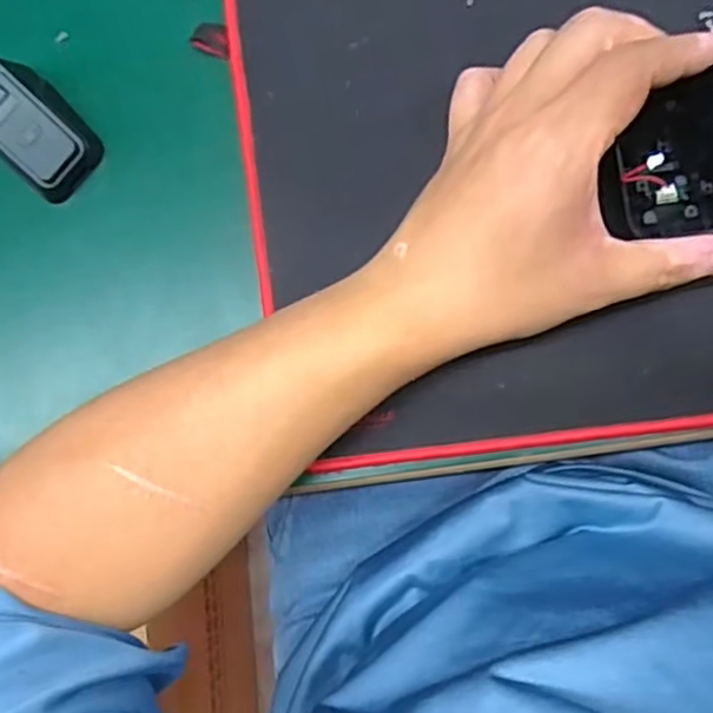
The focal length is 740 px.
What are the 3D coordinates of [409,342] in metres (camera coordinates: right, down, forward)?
(0.021, -0.005, 0.303)

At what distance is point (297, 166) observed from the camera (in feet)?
1.213

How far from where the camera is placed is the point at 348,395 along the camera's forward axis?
31.0cm

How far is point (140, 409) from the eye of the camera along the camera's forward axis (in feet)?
1.010

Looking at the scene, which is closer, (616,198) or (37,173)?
(616,198)

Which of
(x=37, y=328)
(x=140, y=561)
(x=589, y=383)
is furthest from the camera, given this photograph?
(x=37, y=328)

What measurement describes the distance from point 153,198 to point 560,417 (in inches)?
9.08

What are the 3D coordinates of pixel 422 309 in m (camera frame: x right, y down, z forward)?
(0.026, -0.018, 0.302)

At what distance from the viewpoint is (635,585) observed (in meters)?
0.371

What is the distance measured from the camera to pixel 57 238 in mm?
384

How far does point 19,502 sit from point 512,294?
0.217 meters

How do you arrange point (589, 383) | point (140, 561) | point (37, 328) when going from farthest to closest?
1. point (37, 328)
2. point (589, 383)
3. point (140, 561)

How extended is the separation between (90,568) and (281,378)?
4.44 inches

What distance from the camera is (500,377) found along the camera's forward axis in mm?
354

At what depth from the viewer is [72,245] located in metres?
0.384

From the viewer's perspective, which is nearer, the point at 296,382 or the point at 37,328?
the point at 296,382

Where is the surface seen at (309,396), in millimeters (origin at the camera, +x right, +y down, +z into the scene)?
(-20, 17, 306)

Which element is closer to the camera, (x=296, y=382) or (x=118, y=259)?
(x=296, y=382)

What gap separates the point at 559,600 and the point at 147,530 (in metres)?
0.209

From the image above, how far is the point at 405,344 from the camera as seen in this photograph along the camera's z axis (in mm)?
304

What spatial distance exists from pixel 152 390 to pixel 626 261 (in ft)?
0.660

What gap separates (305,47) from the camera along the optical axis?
0.369 m

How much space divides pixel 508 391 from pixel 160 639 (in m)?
0.573
